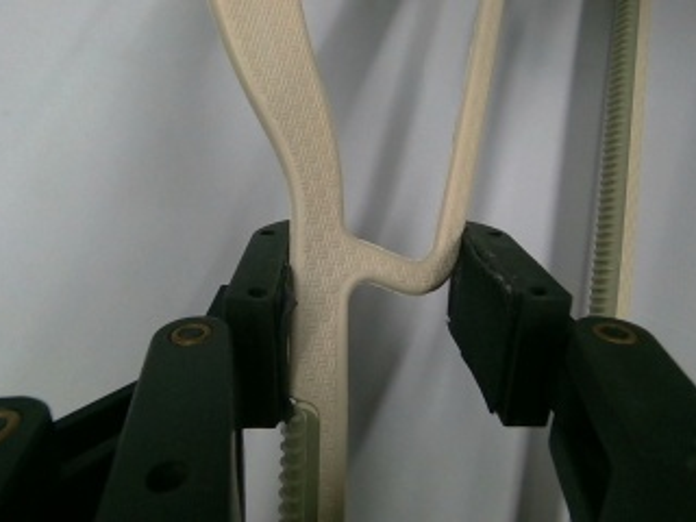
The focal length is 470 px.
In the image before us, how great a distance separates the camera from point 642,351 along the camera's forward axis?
6.8cm

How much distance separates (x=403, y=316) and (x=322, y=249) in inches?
1.78

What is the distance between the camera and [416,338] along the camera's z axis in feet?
0.418

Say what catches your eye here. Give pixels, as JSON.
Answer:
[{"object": "cream hanger", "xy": [316, 218]}]

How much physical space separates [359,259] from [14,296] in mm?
90

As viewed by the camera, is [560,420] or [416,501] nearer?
[560,420]

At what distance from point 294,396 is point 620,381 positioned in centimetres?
5.1

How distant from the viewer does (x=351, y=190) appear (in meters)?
0.132

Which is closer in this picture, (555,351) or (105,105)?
(555,351)

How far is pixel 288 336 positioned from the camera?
8.3cm

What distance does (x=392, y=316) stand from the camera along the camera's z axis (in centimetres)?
12.6

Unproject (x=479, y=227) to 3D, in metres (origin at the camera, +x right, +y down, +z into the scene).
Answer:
(0.028, -0.007, 0.101)

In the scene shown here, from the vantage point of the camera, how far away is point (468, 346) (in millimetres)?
93

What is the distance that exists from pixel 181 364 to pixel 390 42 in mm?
117

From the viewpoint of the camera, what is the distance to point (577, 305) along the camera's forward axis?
0.125m

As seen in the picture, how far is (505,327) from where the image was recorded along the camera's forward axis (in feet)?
0.255

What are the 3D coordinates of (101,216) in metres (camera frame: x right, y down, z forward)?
(-0.064, -0.012, 0.123)
